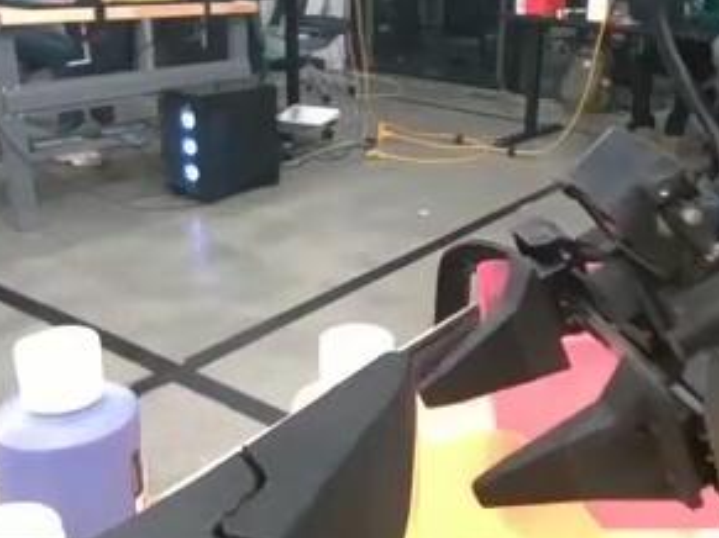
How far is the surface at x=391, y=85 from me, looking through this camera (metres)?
5.871 metres, roughly.

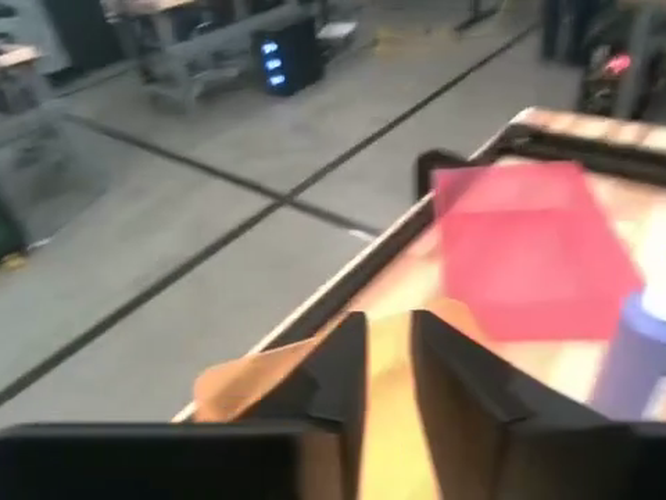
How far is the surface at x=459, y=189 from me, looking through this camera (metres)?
0.622 metres, roughly.

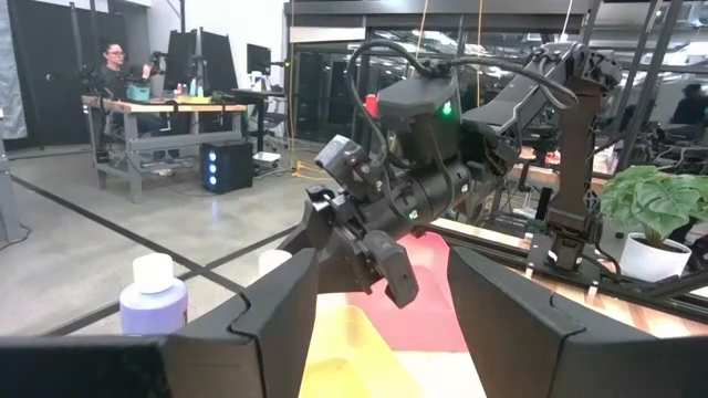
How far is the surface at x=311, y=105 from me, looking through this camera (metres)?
5.500 metres, roughly.

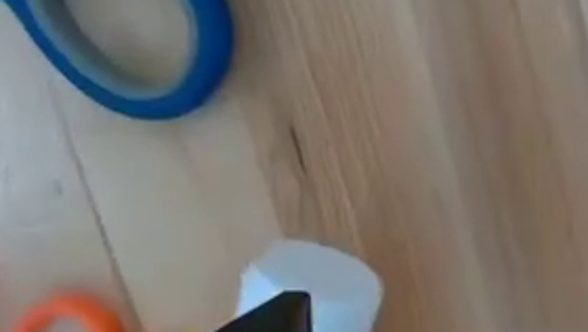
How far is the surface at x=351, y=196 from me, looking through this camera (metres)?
0.159 metres, roughly.

